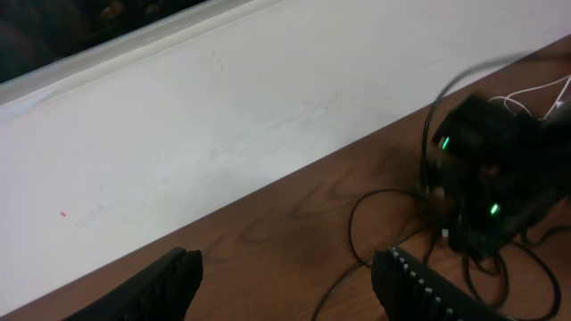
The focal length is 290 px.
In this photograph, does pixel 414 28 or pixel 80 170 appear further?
pixel 414 28

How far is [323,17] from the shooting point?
0.476m

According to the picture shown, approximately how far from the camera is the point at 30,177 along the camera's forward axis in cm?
44.8

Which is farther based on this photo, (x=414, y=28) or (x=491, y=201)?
(x=414, y=28)

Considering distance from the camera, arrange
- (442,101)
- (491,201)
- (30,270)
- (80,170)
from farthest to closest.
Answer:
(442,101)
(30,270)
(80,170)
(491,201)

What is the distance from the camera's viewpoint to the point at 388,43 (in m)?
0.556

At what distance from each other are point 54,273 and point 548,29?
1263 millimetres

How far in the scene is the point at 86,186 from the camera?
494mm

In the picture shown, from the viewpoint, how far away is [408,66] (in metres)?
0.612

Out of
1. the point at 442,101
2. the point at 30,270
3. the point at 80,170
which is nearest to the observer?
the point at 80,170

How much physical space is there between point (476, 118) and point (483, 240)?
14.4 centimetres

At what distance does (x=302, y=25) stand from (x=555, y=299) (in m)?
0.542

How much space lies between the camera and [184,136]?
0.508 metres

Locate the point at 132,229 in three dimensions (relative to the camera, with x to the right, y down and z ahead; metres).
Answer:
(-0.319, 0.142, 0.592)

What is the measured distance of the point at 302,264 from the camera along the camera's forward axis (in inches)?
20.39

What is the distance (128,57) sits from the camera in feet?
1.338

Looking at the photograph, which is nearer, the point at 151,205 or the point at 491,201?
the point at 491,201

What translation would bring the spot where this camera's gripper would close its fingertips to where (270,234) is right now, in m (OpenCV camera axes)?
(-0.033, 0.113, 0.480)

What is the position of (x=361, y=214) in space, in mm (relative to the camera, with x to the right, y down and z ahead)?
(142, 103, 558)

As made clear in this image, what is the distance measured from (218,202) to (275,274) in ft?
0.684

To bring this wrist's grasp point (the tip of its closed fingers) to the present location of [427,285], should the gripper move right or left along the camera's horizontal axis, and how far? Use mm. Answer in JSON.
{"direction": "right", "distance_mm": 35}

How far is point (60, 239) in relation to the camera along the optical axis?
0.538 metres

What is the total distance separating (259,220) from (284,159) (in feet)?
0.465

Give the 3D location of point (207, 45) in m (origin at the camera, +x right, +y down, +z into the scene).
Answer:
(-0.121, -0.172, 0.434)

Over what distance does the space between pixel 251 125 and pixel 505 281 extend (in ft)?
1.569

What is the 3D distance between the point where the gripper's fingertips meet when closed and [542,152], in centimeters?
28.2

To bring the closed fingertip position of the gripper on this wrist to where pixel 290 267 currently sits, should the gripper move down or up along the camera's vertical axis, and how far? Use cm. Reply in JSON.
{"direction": "down", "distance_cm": 15.9}
